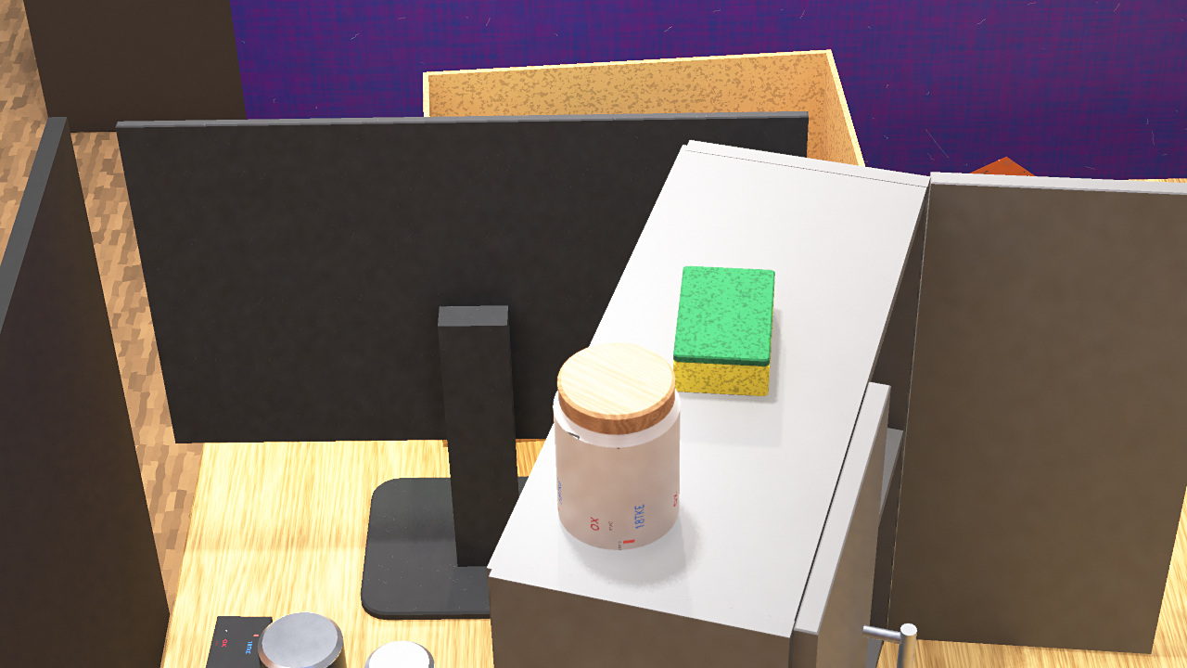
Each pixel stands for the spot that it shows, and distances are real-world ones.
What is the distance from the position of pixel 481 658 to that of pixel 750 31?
32.76 inches

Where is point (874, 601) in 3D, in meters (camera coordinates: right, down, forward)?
(0.231, 0.221, 1.798)

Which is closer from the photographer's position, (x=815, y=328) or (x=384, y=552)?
(x=815, y=328)

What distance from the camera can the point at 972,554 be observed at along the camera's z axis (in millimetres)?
1759

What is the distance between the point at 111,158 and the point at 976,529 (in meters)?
2.153

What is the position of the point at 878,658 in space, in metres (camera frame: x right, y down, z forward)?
(0.237, 0.269, 1.811)

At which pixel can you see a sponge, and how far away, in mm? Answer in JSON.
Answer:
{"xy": [724, 330], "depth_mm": 1361}

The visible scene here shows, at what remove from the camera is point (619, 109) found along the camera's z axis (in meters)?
2.156

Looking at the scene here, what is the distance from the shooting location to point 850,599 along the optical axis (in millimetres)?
1349

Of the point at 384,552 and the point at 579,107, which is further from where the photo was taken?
the point at 579,107

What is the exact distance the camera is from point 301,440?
1.836 m

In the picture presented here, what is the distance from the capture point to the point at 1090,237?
154.8 centimetres

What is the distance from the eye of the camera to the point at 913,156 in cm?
244.9

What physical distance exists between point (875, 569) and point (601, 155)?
1.362 feet

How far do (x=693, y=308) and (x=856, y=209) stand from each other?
19.0 centimetres

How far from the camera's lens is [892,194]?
4.994ft

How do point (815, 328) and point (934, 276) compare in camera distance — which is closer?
point (815, 328)

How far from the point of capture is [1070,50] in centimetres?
236.4
